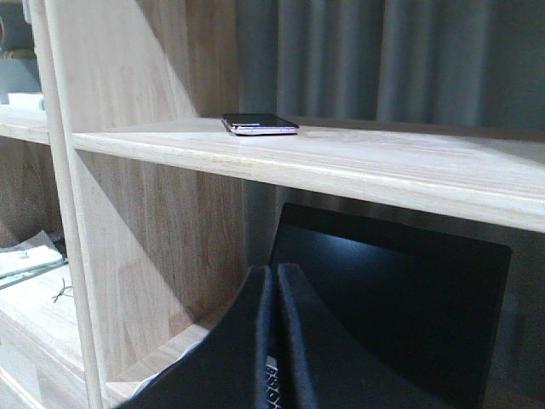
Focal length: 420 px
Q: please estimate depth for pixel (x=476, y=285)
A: Maybe 48.9 cm.
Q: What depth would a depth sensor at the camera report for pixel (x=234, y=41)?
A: It's about 68.3 cm away.
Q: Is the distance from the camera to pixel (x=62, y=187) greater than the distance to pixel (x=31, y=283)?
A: No.
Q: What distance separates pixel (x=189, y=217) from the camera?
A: 65.8 cm from the camera.
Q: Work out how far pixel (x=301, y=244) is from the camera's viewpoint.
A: 61.3 cm or so.
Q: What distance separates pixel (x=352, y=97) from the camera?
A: Estimated at 64.8 cm.
